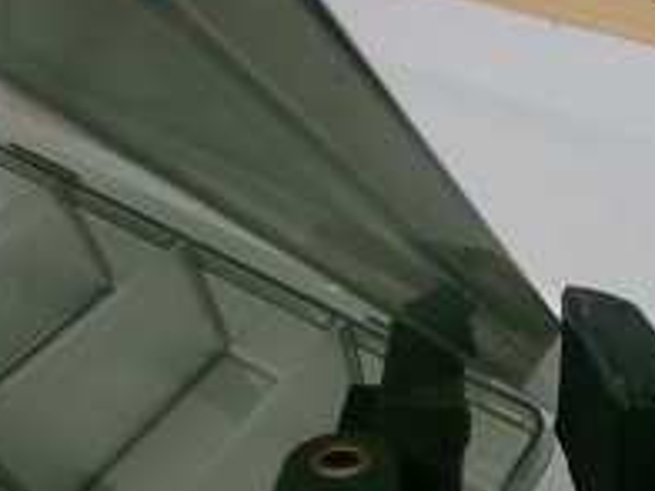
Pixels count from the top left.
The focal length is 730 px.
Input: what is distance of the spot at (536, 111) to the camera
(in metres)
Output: The spot at (536, 111) sits about 0.271 m away.
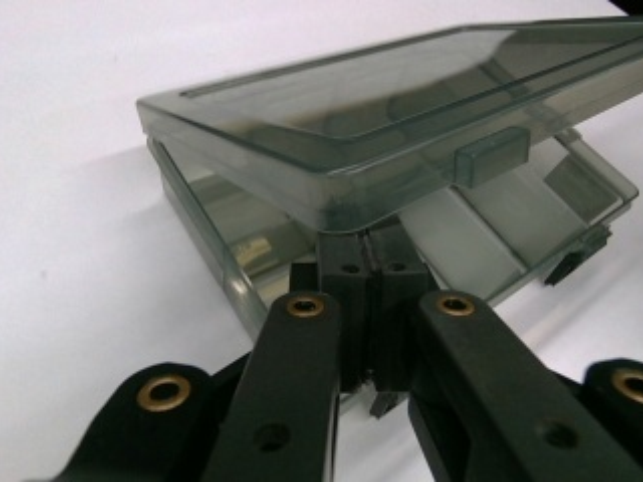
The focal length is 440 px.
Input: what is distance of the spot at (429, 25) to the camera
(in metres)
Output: The spot at (429, 25) sits about 0.342 m away.
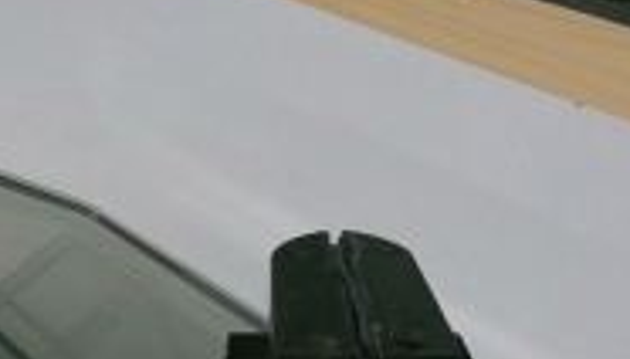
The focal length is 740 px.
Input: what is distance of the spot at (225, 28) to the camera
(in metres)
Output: The spot at (225, 28) sits about 0.418 m away.
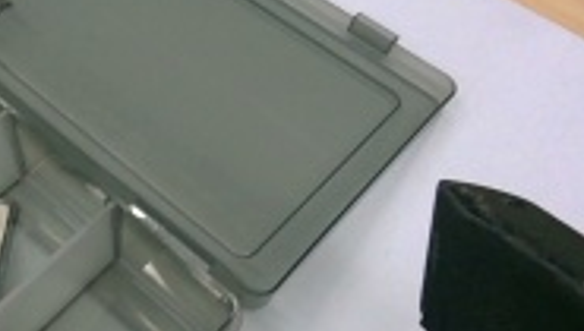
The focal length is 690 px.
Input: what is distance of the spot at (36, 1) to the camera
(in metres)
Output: The spot at (36, 1) sits about 0.279 m away.
